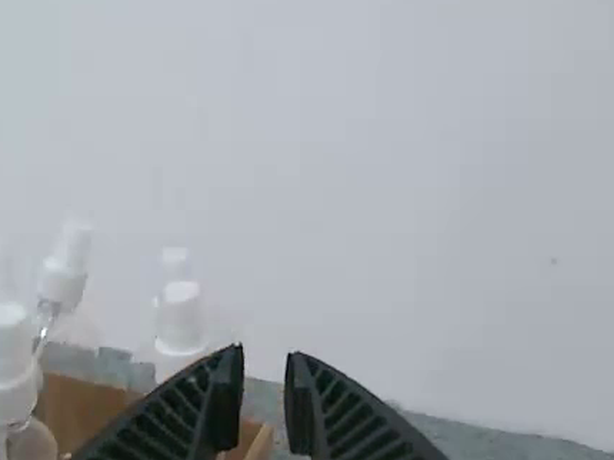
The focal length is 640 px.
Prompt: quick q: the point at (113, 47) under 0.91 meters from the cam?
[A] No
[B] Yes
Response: B

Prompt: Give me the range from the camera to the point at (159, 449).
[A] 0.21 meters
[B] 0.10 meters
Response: B

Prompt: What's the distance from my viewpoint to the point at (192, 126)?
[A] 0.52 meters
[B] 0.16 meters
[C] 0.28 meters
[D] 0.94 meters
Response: A

